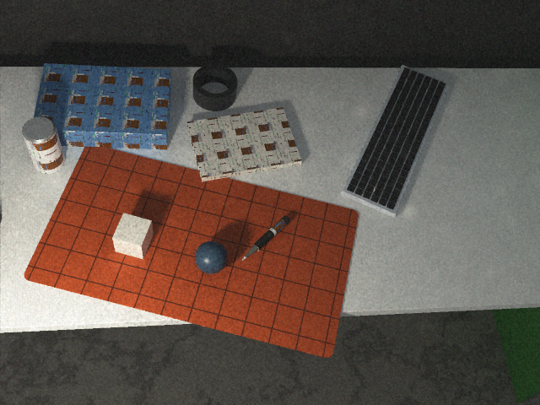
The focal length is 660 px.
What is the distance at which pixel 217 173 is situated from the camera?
1448 millimetres

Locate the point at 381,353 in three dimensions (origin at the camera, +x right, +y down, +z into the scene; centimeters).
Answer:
(37.3, 50.6, 219.5)

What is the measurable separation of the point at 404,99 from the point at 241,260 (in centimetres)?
60.0

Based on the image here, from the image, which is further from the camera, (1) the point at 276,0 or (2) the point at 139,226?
(1) the point at 276,0

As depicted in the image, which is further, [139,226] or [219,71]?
[219,71]

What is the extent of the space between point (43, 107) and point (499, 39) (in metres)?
1.152

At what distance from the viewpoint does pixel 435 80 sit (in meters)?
1.659

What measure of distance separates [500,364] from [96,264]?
1.500 m

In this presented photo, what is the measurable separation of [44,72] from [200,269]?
23.49 inches

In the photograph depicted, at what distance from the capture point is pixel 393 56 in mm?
1741

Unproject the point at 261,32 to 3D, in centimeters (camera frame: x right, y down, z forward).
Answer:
(-2.0, -42.0, 162.6)

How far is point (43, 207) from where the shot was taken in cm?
138.0

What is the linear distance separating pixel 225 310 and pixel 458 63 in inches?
38.34

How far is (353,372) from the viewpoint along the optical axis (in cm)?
215.3

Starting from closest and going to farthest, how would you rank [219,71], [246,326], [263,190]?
[246,326] → [263,190] → [219,71]

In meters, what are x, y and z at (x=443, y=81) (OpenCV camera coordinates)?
(0.439, -0.306, 1.664)

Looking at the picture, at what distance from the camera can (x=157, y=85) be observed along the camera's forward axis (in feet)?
4.944

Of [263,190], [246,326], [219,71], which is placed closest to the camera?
[246,326]

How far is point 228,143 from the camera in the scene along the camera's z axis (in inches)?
58.79

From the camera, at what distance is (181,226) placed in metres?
1.388

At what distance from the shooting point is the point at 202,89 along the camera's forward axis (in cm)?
152.6

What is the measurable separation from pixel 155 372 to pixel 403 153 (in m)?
1.092

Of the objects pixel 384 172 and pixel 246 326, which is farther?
pixel 384 172
